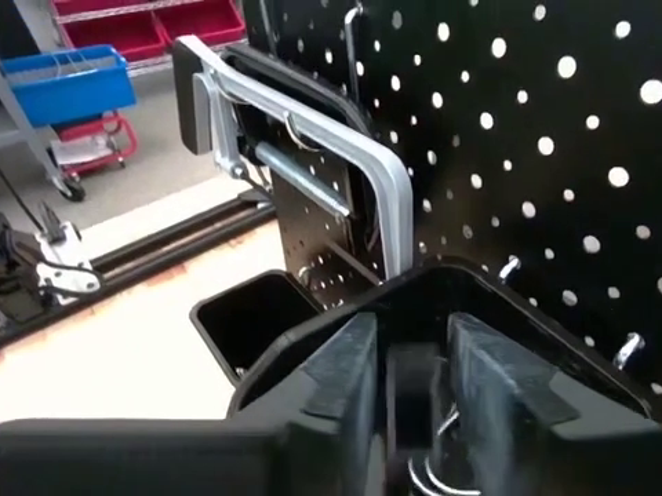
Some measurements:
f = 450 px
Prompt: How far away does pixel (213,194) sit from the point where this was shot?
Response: ~79.6 cm

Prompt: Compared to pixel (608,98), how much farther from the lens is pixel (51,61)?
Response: ~226.5 cm

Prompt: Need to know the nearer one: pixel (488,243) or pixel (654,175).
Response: pixel (654,175)

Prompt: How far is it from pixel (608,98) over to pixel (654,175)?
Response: ~2.5 cm

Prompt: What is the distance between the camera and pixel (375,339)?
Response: ~8.7 cm

